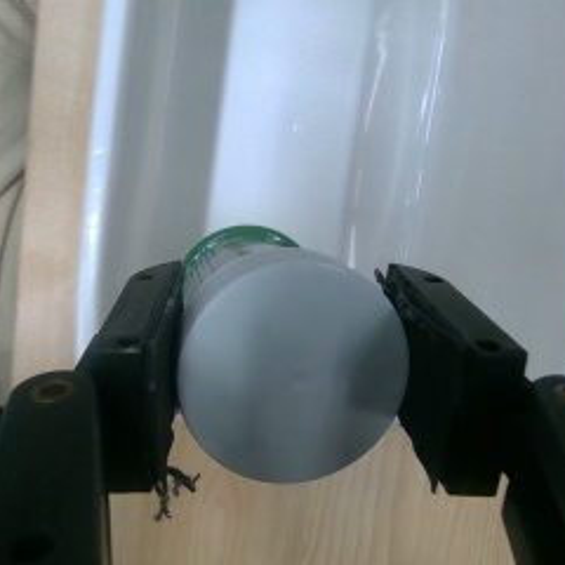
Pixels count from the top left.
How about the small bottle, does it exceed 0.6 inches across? Yep
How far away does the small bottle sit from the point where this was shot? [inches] 3.3 inches
